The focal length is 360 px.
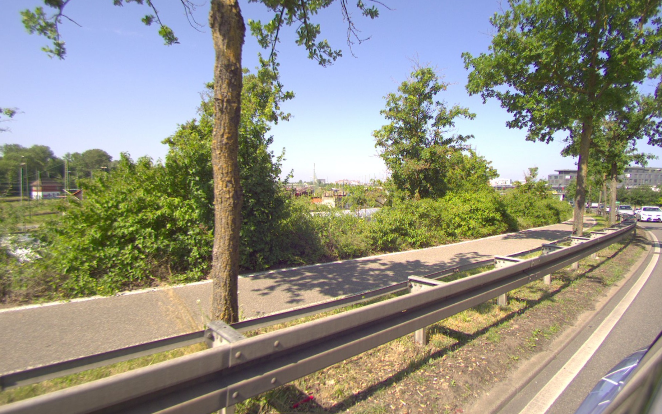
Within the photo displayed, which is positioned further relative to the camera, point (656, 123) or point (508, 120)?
point (656, 123)

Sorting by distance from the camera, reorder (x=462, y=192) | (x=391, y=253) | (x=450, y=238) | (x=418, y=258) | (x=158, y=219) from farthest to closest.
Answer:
(x=462, y=192) > (x=450, y=238) > (x=391, y=253) > (x=418, y=258) > (x=158, y=219)

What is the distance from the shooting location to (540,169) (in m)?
36.9

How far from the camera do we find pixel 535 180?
1451 inches

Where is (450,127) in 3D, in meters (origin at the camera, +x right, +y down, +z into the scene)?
(5.16, -3.31, 15.44)

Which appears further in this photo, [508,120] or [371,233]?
[508,120]

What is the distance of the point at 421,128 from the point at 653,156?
12.1 metres

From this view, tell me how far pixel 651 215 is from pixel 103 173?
42.9 m

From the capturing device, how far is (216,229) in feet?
18.8

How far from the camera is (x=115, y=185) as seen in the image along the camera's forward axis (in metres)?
5.28

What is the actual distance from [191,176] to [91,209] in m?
1.48

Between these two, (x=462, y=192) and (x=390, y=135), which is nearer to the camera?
(x=462, y=192)

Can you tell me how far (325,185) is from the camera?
33.4ft

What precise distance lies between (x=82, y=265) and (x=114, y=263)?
39 cm

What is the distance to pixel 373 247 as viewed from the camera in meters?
8.65

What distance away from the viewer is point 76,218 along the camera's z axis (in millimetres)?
5101

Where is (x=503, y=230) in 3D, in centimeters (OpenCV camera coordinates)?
(685, 90, 1424)

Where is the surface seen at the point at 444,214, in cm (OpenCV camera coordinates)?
(355, 23, 1122)

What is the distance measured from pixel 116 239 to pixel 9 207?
2281 millimetres

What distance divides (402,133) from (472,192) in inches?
140

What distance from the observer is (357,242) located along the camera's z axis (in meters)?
8.11

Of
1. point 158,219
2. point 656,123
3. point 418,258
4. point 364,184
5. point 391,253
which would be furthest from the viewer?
point 656,123

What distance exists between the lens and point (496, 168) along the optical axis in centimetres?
1884
